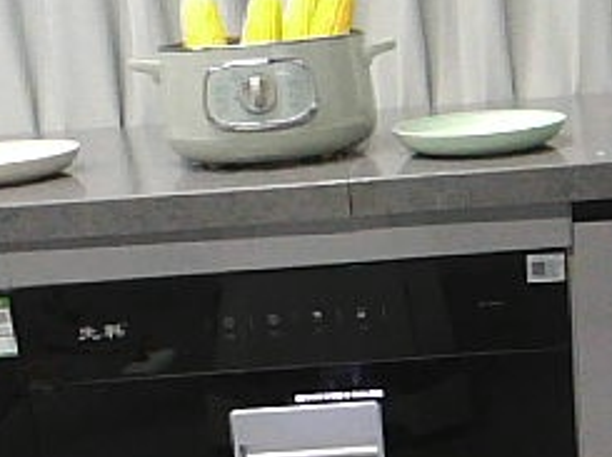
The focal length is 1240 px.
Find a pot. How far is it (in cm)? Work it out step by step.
Pixel: (266, 103)
Opposite edges: (260, 43), (269, 160)
Span in pixels = sqrt((269 - 260)^2 + (160 - 43)^2) = 117 px
Actual span ≈ 12.4 cm
Distance from the camera = focal length * actual span / span in pixels = 1240 * 12.4 / 117 = 131.4 cm
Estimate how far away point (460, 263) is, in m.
1.29
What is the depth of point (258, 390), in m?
1.34
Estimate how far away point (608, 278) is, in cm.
129.7
